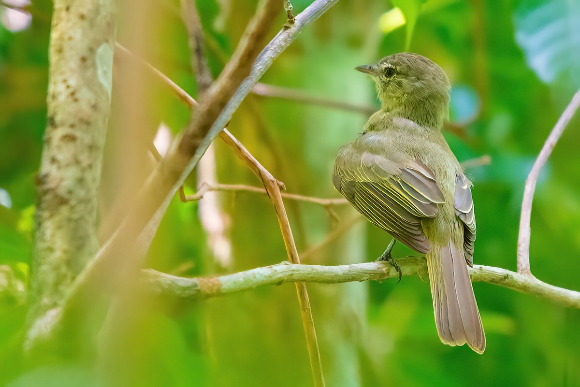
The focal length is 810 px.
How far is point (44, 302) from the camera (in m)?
0.202
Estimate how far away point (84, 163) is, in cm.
20.5
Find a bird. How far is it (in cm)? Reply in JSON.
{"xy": [418, 187], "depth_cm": 34.1}
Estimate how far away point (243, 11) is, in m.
0.404
